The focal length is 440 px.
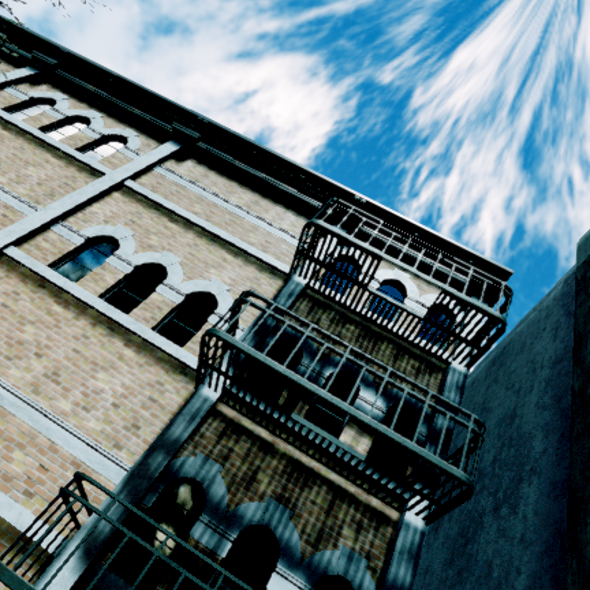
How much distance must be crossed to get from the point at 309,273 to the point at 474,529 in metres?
5.18

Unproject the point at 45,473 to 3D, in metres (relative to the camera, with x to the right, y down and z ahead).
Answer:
(-2.73, 1.95, 4.80)

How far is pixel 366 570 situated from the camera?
4.88 m

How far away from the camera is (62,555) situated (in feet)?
13.9

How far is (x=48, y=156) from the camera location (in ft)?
27.6

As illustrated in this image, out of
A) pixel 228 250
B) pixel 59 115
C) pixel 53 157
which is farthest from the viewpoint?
pixel 59 115

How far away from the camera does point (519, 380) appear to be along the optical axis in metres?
8.87

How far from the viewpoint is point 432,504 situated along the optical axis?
4933mm

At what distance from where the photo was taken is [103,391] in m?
5.56

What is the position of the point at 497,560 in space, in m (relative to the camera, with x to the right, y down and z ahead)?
(2.92, 3.82, 6.24)

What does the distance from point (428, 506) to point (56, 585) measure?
3867mm

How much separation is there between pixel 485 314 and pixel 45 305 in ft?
20.6

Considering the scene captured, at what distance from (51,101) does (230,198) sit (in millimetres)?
4851

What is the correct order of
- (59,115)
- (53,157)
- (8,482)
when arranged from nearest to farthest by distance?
(8,482), (53,157), (59,115)

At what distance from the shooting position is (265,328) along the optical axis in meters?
6.63

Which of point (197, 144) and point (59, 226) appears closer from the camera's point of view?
point (59, 226)

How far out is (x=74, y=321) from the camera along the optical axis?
20.1 ft

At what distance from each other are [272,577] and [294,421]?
1.62 meters

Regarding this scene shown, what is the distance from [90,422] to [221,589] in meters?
2.40

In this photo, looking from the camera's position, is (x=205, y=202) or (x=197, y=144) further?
(x=197, y=144)

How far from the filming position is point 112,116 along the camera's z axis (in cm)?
983

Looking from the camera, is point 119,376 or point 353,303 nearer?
point 119,376

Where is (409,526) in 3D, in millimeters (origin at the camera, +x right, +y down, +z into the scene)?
(1352, 2736, 5148)
